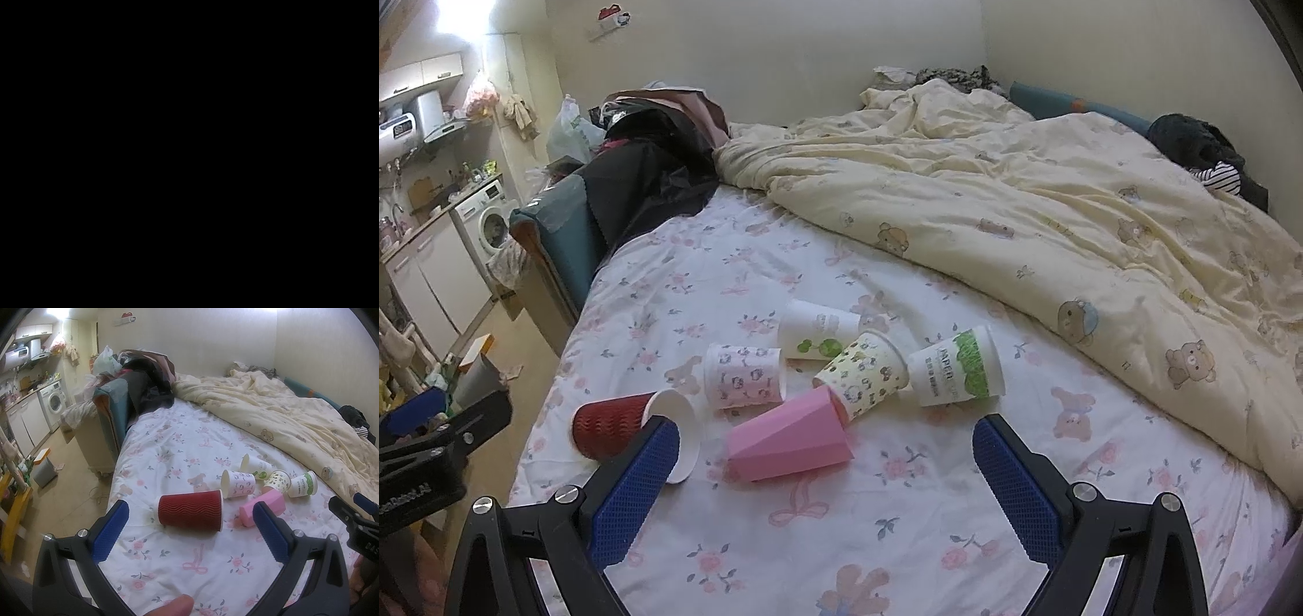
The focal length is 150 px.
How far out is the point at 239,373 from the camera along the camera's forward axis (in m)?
1.120

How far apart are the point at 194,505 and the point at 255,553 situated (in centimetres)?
17.0

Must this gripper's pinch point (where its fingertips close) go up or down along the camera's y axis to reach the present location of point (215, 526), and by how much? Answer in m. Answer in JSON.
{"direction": "down", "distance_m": 0.085}

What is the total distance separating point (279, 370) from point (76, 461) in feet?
7.932

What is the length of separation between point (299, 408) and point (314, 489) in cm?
68.1

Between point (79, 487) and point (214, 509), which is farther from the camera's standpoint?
point (79, 487)

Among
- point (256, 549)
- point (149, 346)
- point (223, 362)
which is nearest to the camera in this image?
point (256, 549)

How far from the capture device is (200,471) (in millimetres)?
410

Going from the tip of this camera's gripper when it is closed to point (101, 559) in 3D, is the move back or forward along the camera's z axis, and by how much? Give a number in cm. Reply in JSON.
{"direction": "back", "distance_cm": 7.2}

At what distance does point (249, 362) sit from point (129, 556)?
1874mm

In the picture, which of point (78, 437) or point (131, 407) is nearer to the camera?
point (131, 407)

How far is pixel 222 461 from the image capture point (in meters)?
0.452

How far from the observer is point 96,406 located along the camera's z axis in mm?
391

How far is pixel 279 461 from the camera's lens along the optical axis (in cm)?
43.5

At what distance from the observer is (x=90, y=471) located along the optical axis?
1.006m

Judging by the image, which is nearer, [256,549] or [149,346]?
[256,549]

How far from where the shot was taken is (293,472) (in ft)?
1.282

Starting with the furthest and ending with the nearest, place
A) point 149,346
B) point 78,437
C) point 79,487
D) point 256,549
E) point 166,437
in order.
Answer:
point 149,346 → point 79,487 → point 78,437 → point 166,437 → point 256,549

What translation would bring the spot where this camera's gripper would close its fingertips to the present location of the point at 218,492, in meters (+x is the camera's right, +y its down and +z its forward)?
(0.051, 0.026, 0.129)

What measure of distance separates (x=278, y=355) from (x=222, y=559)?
2.000m

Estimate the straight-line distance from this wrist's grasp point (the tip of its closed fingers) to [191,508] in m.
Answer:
0.129

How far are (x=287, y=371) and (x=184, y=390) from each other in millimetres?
1289

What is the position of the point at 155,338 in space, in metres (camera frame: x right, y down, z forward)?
(-0.363, -1.253, 1.092)

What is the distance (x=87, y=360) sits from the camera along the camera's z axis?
75.41 inches

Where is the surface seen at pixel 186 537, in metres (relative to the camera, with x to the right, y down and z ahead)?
(-0.009, 0.156, 0.265)

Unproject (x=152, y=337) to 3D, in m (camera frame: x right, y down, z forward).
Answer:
(-0.390, -1.266, 1.079)

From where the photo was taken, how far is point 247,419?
562 mm
